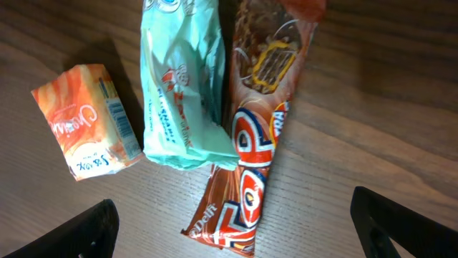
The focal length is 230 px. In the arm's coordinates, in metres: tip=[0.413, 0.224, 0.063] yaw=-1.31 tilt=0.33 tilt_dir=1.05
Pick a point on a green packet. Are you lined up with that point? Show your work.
Green packet: pixel (188, 143)
Spot straight below the gripper: (243, 176)
Error right in the image ≈ -0.029 m
Error up in the image ≈ 0.020 m
Image right, in the arm's axes = (cos(yaw), sin(yaw)) = (cos(-1.31), sin(-1.31)) = (0.258, -0.966)
Image up, in the arm's axes = (-sin(yaw), cos(yaw)) = (0.966, 0.258)
Move = error right × image right + error up × image up = -0.029 × (0.258, -0.966) + 0.020 × (0.966, 0.258) = (0.012, 0.033) m
Target = tip + move = (0.413, 0.224) + (0.012, 0.033) = (0.425, 0.257) m
Distance to move = √(0.012² + 0.033²) = 0.035 m
Lined up (within 0.02 m)? 0.035 ≥ 0.02, so no
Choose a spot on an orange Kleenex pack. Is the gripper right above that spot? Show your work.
Orange Kleenex pack: pixel (79, 101)
Spot straight below the gripper: (243, 176)
Error right in the image ≈ -0.108 m
Error up in the image ≈ 0.040 m
Image right, in the arm's axes = (cos(yaw), sin(yaw)) = (cos(-1.31), sin(-1.31)) = (0.258, -0.966)
Image up, in the arm's axes = (-sin(yaw), cos(yaw)) = (0.966, 0.258)
Move = error right × image right + error up × image up = -0.108 × (0.258, -0.966) + 0.040 × (0.966, 0.258) = (0.011, 0.115) m
Target = tip + move = (0.413, 0.224) + (0.011, 0.115) = (0.424, 0.339) m
Distance to move = √(0.011² + 0.115²) = 0.116 m
Lined up (within 0.02 m)? 0.116 ≥ 0.02, so no
